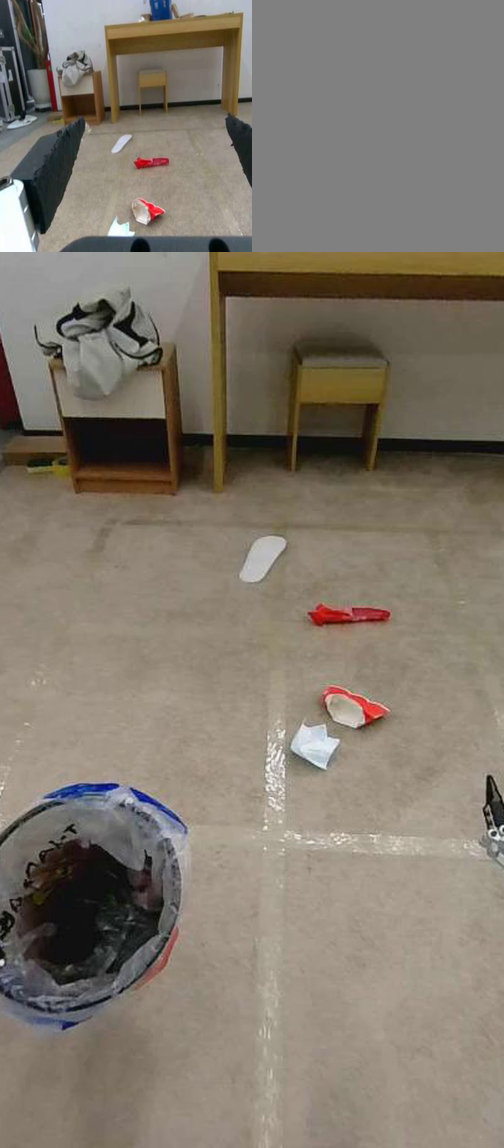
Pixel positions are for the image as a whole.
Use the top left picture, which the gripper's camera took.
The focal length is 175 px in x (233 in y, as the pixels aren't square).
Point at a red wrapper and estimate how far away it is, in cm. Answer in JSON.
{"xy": [151, 161], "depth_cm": 114.3}
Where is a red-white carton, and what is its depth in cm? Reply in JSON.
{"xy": [146, 209], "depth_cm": 76.7}
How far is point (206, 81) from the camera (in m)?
2.26
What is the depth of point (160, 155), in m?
1.28
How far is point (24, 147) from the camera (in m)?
1.59
